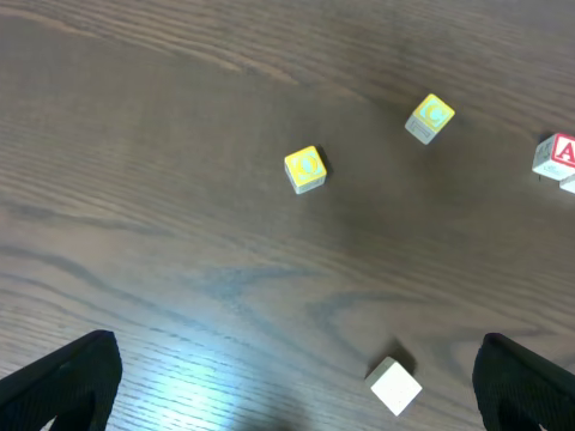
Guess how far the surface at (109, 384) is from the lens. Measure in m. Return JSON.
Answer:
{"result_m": 0.093}
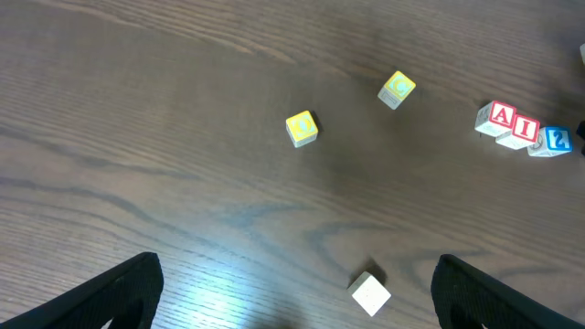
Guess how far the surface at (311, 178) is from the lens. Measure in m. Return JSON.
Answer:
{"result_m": 0.366}
